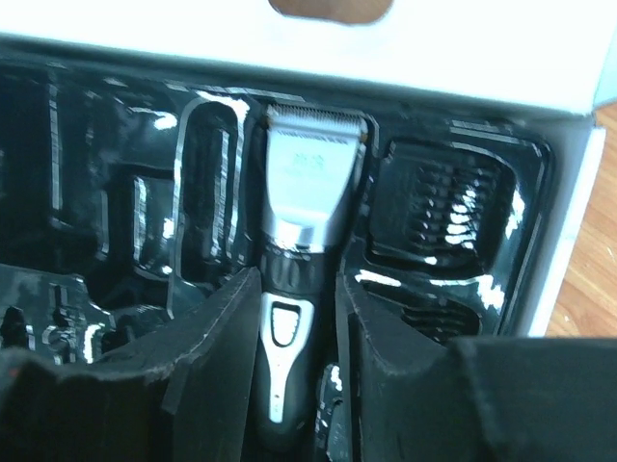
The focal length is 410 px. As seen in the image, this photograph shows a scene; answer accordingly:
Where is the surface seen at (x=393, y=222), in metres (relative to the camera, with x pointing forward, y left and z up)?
(0.167, -0.035, 0.003)

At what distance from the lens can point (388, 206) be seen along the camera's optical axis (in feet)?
0.545

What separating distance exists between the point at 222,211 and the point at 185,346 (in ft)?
0.349

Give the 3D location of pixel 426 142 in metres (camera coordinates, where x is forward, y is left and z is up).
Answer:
(0.157, -0.045, 0.034)

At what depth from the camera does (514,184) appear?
0.151m

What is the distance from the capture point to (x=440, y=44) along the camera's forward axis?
137 mm

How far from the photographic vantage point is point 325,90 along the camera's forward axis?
165 mm

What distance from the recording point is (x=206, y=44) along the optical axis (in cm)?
14.9

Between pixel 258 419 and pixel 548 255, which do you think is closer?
pixel 548 255

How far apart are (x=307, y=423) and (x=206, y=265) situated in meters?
0.095

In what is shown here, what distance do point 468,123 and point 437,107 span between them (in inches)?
0.52

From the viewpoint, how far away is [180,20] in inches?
5.85

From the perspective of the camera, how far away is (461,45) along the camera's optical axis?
0.136 metres

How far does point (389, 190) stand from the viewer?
6.48 inches

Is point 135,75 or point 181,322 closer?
point 181,322

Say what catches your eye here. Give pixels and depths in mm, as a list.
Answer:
- black tray (5, 192): 197 mm
- comb guard (444, 207): 161 mm
- clipper (308, 183): 175 mm

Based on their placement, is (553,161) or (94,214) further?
(94,214)
